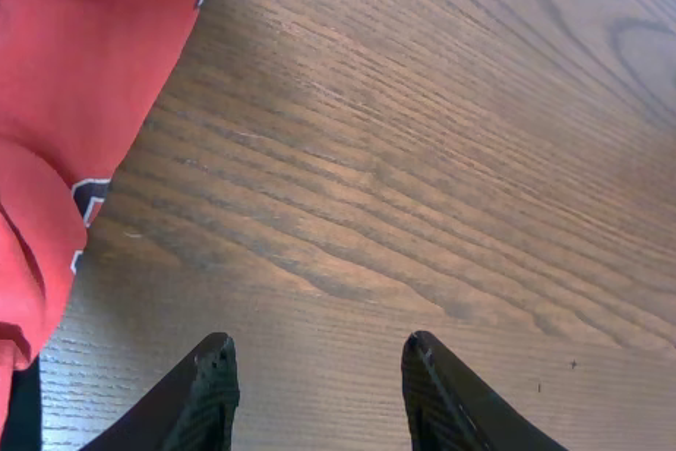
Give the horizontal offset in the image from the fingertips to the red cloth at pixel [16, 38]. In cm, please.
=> 11.0 cm left.
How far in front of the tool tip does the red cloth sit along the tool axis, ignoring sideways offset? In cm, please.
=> About 10.6 cm.
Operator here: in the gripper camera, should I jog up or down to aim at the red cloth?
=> Up.
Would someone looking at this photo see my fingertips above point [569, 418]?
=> Yes.
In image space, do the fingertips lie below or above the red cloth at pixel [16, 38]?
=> Below.
